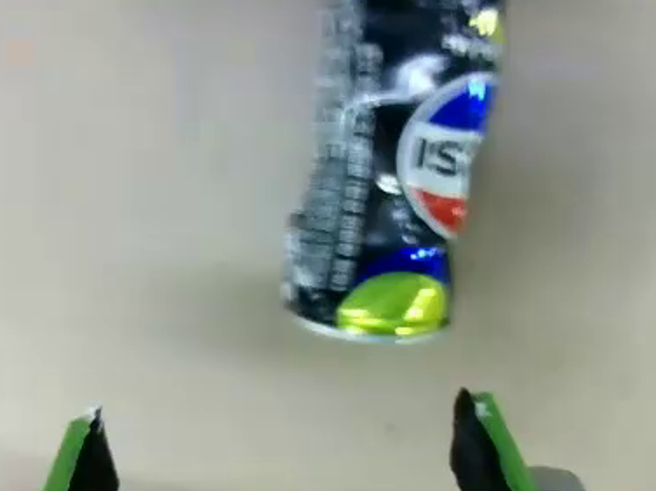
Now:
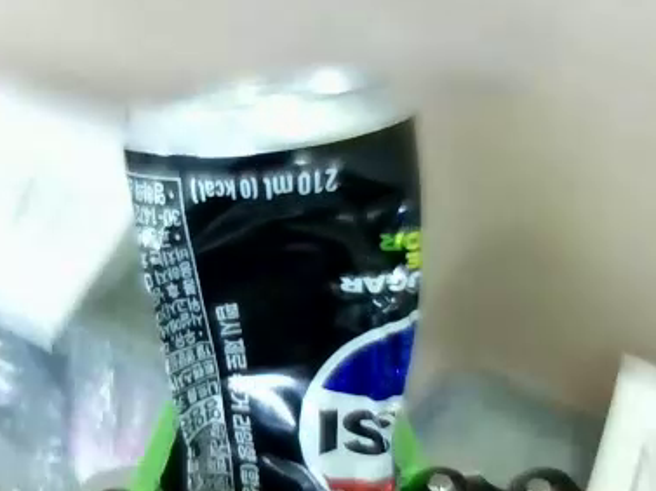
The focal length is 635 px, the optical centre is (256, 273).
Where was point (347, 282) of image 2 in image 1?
moved
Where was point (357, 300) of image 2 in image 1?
moved
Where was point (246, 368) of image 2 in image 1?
moved
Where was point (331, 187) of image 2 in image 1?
moved
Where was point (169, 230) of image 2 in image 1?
moved
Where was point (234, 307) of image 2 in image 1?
moved
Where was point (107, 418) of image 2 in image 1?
out of view
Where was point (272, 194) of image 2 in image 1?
moved
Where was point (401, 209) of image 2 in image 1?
on the gripper
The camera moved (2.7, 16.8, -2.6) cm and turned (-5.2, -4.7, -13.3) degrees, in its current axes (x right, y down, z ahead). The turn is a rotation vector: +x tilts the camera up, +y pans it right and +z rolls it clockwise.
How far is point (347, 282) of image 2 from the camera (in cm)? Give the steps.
In image 1: it moved, so can't triangulate
Depth ≈ 9.7 cm
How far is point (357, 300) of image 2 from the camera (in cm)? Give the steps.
In image 1: it moved, so can't triangulate
Depth ≈ 9.8 cm
